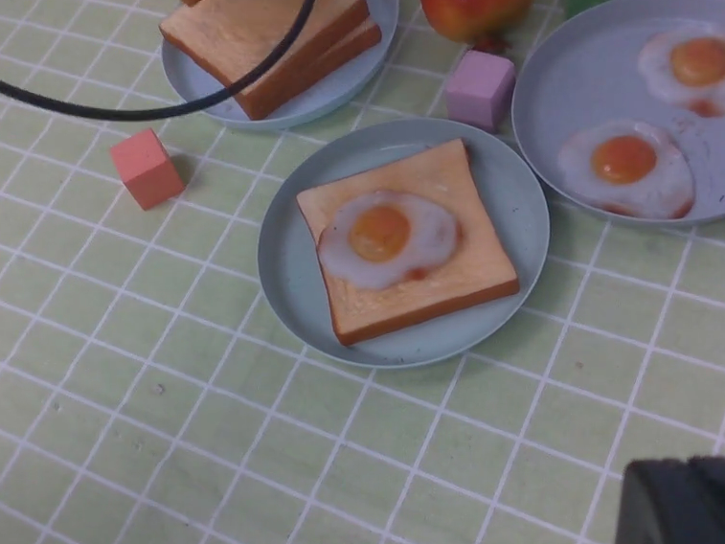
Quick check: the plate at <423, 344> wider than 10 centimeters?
yes
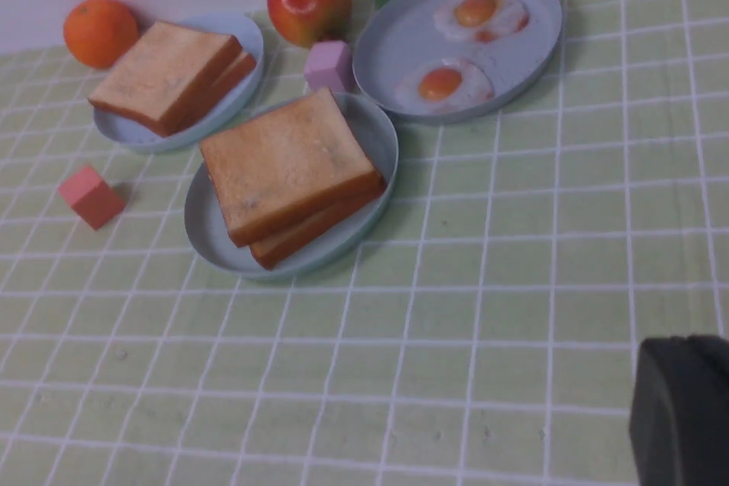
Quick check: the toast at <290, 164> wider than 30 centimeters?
no
